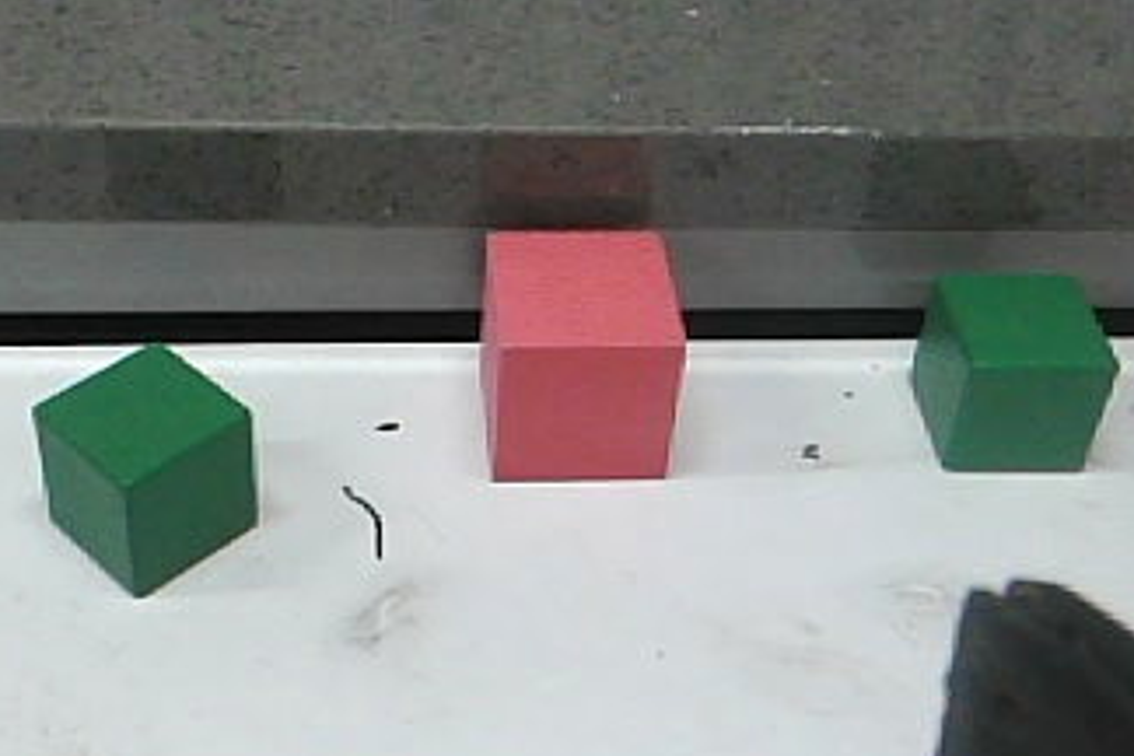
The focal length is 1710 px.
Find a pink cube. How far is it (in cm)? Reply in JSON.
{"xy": [582, 306], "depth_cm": 55.2}
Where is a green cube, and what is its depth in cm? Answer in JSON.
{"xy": [145, 446], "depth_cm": 51.0}
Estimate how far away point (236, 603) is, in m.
0.527
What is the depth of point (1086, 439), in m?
0.576
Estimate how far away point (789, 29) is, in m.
0.627
